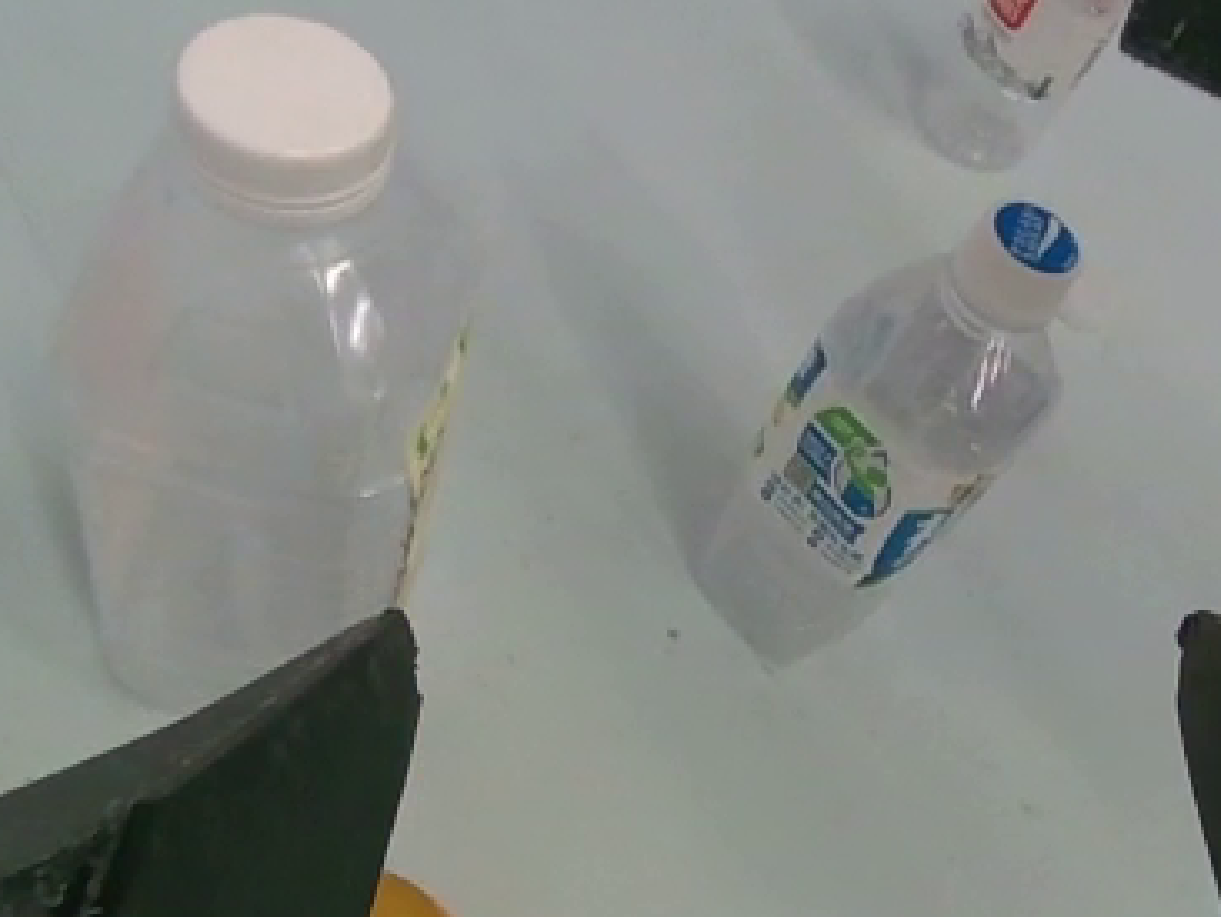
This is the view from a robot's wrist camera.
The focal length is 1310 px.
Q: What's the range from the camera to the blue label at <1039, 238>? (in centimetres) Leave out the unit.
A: 34.1
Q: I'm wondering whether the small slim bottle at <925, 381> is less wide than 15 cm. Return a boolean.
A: True
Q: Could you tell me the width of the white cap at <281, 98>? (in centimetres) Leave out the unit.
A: 3.7
